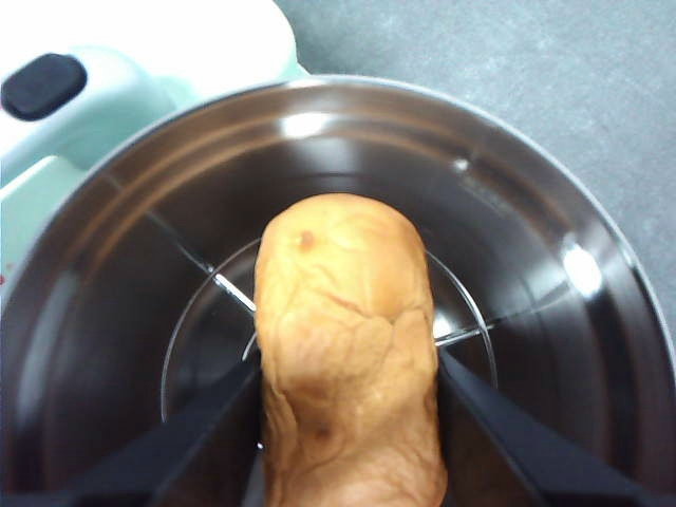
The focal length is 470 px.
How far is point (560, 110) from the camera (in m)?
0.286
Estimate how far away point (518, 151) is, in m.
0.116
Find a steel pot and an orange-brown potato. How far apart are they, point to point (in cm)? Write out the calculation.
Steel pot: pixel (550, 317), depth ≈ 13.0 cm
Orange-brown potato: pixel (349, 339), depth ≈ 11.0 cm
Offset in the image plane ≈ 5.5 cm
Depth offset = 13.0 - 11.0 = 2.0 cm
Straight-line distance = sqrt(offset in the image plane^2 + depth offset^2) = sqrt(5.5^2 + 2.0^2) = 5.9 cm
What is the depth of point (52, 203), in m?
0.153
